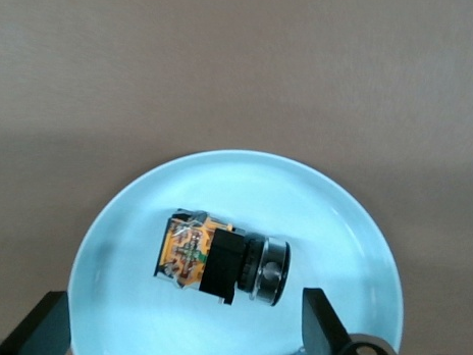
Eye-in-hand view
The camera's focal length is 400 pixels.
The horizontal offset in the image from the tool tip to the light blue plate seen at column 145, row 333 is 3 cm to the left.
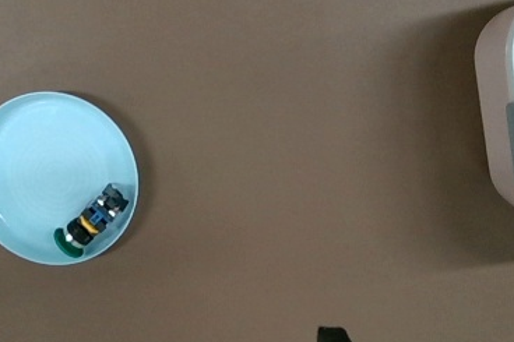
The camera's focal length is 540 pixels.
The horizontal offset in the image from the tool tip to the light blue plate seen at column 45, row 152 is 15 cm to the left.
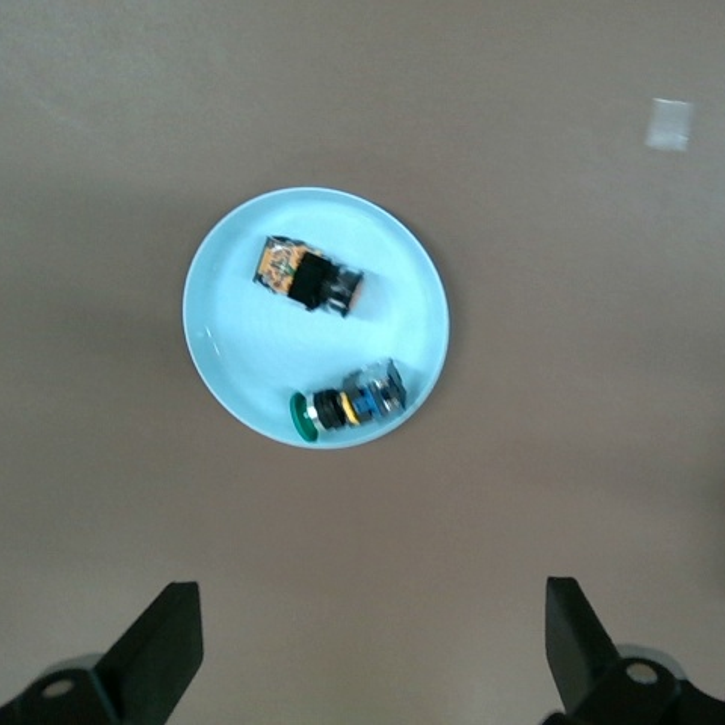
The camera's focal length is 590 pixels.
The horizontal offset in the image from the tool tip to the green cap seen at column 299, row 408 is 7 cm to the left.
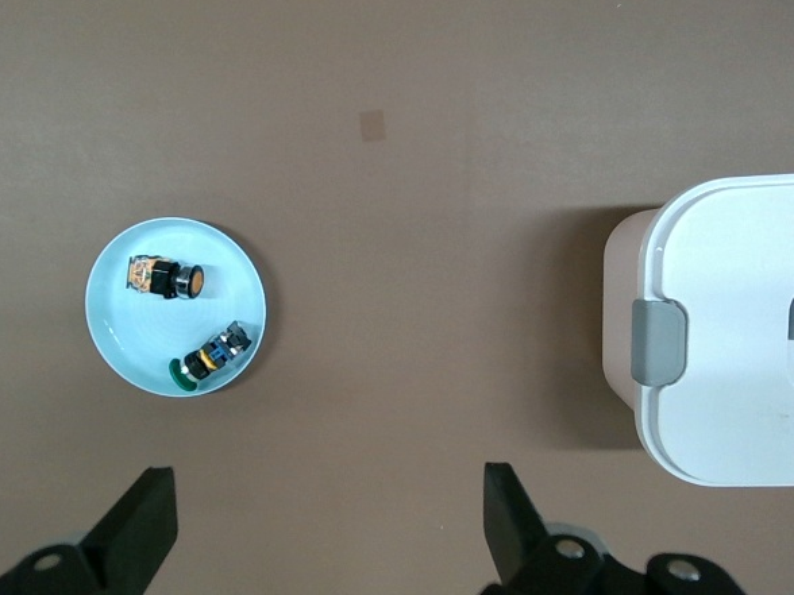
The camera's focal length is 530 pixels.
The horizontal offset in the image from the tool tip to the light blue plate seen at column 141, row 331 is 23 cm to the left.
